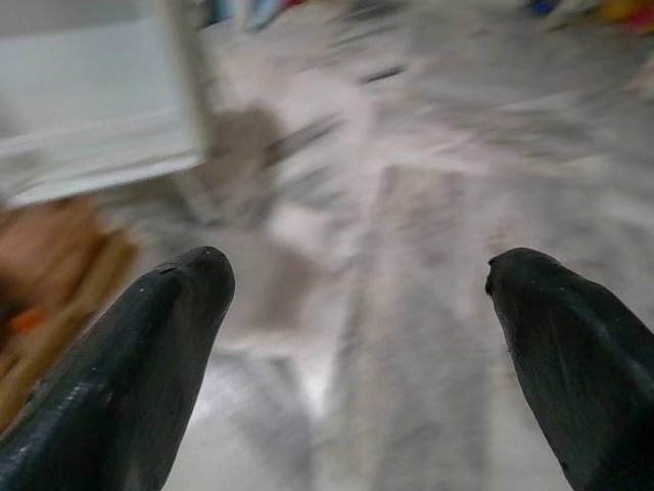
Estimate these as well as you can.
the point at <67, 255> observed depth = 0.85 m.
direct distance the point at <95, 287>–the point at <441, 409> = 0.77 m.
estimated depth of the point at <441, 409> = 0.82 m.
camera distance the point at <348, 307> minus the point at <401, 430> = 0.12 m.
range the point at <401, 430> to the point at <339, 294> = 0.31 m.
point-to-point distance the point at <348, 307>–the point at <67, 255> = 0.60 m.
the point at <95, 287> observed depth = 0.90 m.
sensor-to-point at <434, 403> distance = 0.83 m.
